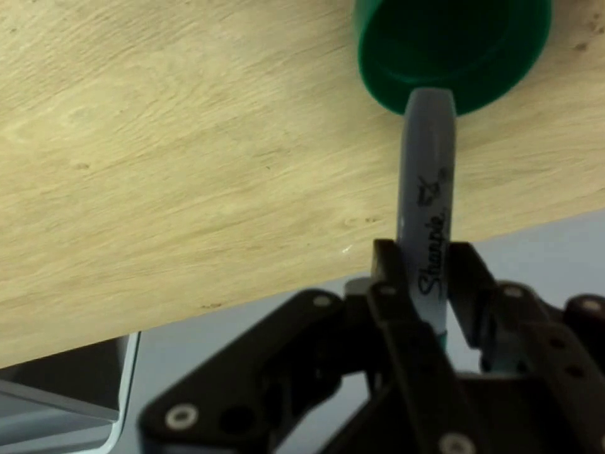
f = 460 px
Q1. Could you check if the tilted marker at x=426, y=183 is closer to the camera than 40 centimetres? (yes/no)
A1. yes

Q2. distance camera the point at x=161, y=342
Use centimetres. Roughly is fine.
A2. 116 centimetres or so.

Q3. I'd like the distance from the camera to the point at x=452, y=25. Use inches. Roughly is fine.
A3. It's about 8 inches away.

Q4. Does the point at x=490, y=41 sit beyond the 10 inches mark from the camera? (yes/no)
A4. no

